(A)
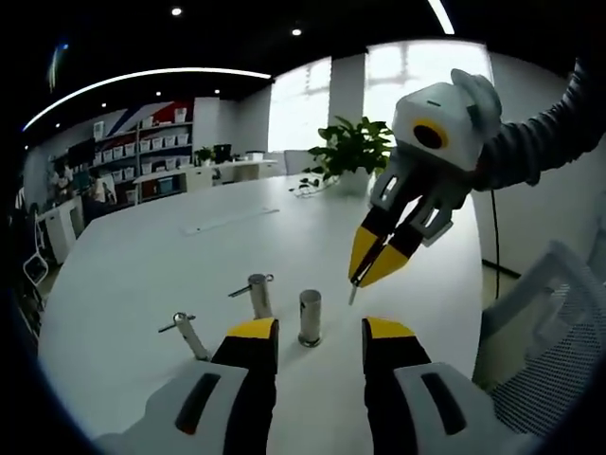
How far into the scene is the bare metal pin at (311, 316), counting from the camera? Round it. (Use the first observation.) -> 7 inches.
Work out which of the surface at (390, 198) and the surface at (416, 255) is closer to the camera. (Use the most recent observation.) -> The surface at (390, 198).
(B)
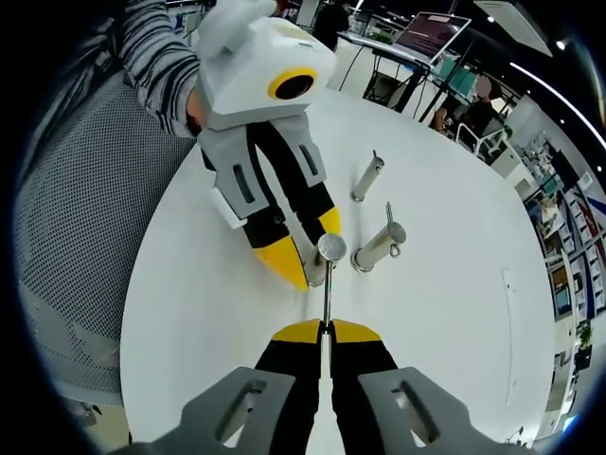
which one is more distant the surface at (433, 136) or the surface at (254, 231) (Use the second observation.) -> The surface at (433, 136).
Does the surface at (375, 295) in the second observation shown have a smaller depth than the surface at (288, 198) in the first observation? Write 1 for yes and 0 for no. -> 1
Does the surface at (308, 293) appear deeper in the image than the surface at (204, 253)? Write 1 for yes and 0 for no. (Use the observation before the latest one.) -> 0
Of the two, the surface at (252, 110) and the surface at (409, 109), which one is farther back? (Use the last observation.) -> The surface at (409, 109).
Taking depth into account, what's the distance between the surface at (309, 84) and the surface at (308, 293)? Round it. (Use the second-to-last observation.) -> 152 inches.
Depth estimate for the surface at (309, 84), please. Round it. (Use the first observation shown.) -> 115 inches.
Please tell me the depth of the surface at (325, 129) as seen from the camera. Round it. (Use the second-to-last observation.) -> 32 inches.
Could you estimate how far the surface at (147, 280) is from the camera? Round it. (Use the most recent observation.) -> 5 inches.
